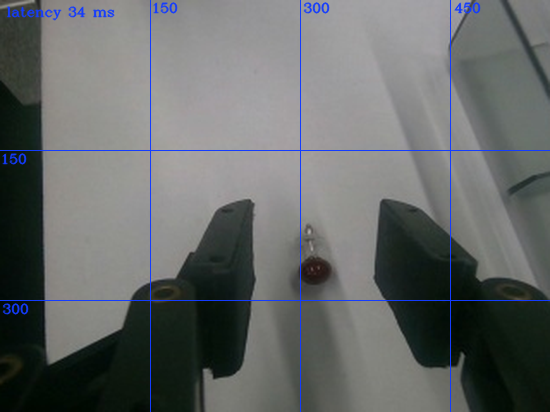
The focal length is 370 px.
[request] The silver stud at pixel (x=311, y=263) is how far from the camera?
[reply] Close to 12.3 cm.
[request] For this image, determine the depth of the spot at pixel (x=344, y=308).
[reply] Estimated at 12.8 cm.
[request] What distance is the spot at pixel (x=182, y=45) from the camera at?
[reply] I'd estimate 16.1 cm.
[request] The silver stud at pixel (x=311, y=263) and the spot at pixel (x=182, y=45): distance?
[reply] ~10.9 cm
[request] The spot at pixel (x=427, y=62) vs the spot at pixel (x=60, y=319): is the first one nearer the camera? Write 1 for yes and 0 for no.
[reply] 0
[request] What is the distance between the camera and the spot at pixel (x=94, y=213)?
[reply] Its depth is about 14.0 cm.
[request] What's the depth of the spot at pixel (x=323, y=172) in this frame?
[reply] 14.3 cm from the camera.
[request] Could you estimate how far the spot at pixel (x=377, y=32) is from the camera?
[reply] Around 16.0 cm.
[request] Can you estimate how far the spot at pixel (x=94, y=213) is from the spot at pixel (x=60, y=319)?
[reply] Somewhere around 3.9 cm.
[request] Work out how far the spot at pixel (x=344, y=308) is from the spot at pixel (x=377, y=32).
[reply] Looks like 11.7 cm.
